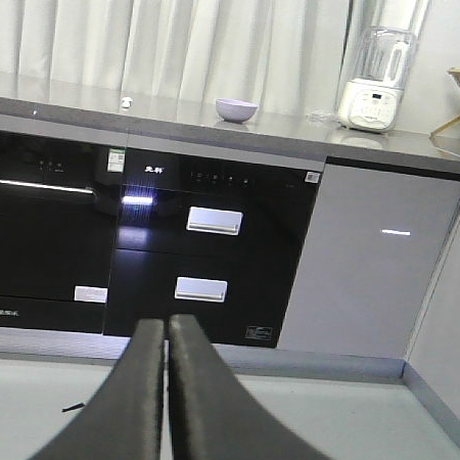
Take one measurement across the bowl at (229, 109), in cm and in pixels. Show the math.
Actual size ~ 11.4 cm
Edge pixels: (216, 108), (253, 113)
Apparent size = sqrt((253 - 216)**2 + (113 - 108)**2) = 37 px
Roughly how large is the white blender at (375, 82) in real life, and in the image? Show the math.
Actual size ~ 36.9 cm
Edge pixels: (362, 129), (391, 28)
Apparent size = sqrt((391 - 362)**2 + (129 - 28)**2) = 105 px
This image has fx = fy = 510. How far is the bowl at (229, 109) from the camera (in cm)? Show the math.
Distance from the camera = focal length * actual size / apparent size = 510 * 11.4 / 37 = 157.1 cm
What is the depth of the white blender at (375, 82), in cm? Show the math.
Distance from the camera = focal length * actual size / apparent size = 510 * 36.9 / 105 = 179.2 cm
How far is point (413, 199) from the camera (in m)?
1.56
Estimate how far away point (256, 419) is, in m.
0.08
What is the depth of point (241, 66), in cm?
197.6
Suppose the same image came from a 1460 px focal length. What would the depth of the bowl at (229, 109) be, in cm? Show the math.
Distance from the camera = focal length * actual size / apparent size = 1460 * 11.4 / 37 = 449.8 cm
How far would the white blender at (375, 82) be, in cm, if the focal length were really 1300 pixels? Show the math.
Distance from the camera = focal length * actual size / apparent size = 1300 * 36.9 / 105 = 456.9 cm
